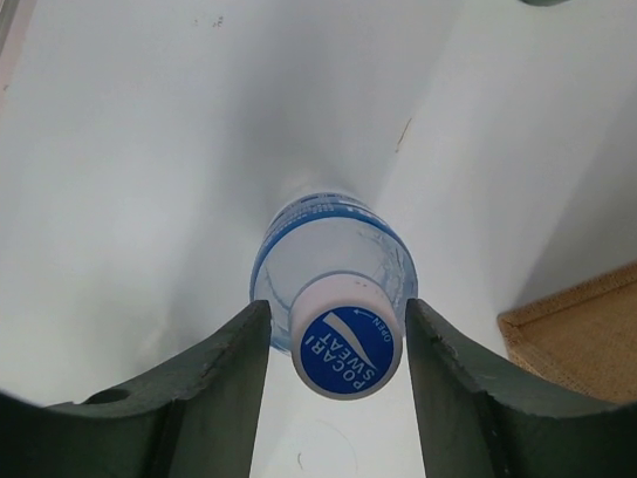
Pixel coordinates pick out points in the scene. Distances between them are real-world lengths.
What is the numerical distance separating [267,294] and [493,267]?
22.3 centimetres

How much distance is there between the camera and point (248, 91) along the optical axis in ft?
0.992

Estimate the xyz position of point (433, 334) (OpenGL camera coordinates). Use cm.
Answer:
(2.8, -2.3, -10.7)

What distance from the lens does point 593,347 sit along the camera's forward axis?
10.70 inches

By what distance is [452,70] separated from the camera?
300 millimetres

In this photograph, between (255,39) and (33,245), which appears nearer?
(255,39)

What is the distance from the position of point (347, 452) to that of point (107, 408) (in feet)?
1.075

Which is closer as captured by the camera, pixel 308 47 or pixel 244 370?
pixel 244 370

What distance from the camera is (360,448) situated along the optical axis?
13.93 inches

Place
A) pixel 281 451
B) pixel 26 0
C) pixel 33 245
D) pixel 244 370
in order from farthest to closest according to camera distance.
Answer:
pixel 281 451, pixel 33 245, pixel 26 0, pixel 244 370

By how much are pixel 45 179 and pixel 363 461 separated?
1.015 feet

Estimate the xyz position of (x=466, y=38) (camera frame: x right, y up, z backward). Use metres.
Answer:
(0.097, 0.131, -0.297)

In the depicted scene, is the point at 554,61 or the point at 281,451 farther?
the point at 281,451

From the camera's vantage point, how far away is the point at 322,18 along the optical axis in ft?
0.965

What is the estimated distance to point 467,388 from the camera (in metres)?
0.076

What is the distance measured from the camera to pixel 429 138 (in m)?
0.308

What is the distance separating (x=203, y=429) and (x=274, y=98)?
0.256 metres

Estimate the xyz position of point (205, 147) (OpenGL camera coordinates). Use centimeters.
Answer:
(-7.4, 6.1, -30.9)

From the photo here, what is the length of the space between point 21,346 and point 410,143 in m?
0.311

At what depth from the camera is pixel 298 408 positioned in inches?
13.65

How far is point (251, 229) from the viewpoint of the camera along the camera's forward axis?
1.048 feet

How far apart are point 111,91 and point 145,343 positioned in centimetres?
17.4

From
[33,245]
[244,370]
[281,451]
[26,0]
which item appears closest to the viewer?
[244,370]
